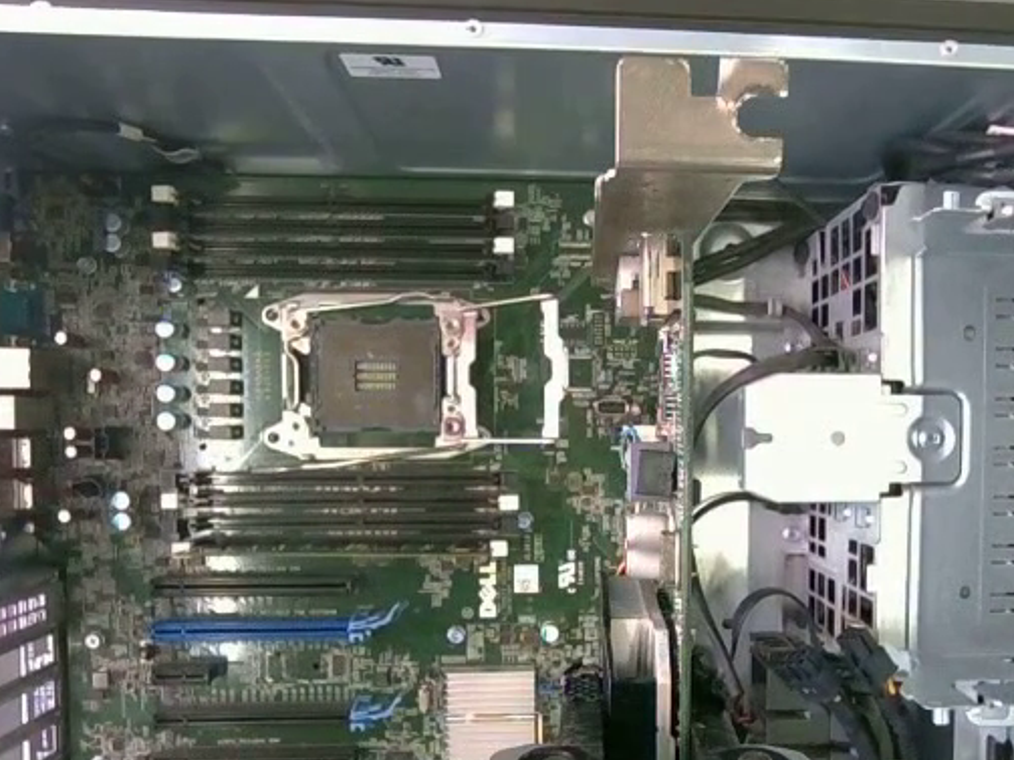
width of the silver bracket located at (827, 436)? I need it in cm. Around 5 cm across.
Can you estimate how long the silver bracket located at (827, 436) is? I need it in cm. Maybe 8 cm.
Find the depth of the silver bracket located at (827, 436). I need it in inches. Approximately 12 in.
